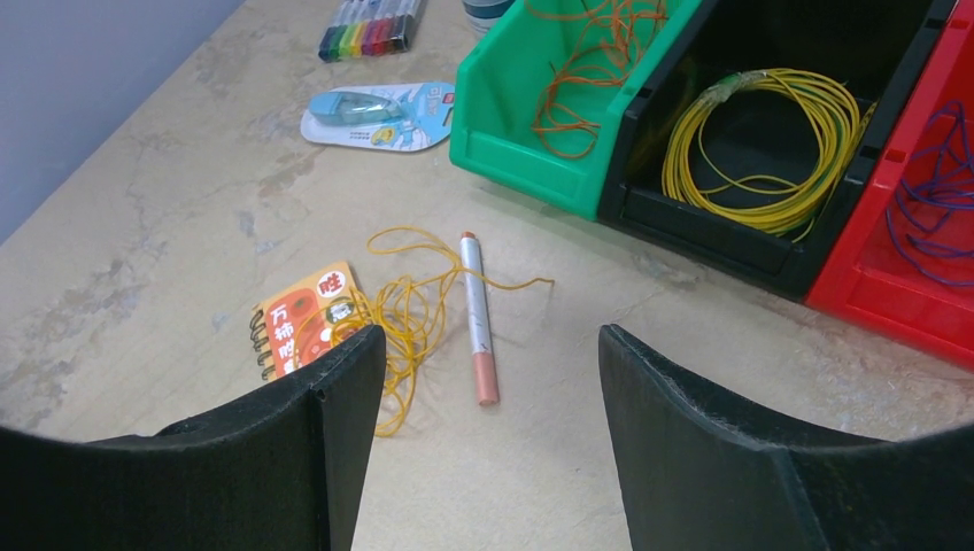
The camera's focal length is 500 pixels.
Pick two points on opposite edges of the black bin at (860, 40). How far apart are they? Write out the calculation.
Real size ≈ 12.2 cm
Opposite edges: (665, 55), (876, 159)
Apparent size = sqrt((876 - 665)^2 + (159 - 55)^2) = 235 px
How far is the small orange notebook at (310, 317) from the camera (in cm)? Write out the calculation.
Real size ≈ 7.8 cm
Opposite edges: (255, 349), (350, 296)
Apparent size = sqrt((350 - 255)^2 + (349 - 296)^2) = 109 px
Depth = focal length * real size / apparent size = 500 * 7.8 / 109 = 35.8 cm
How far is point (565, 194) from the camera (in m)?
0.32
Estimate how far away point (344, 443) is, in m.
0.11
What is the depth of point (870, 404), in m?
0.25
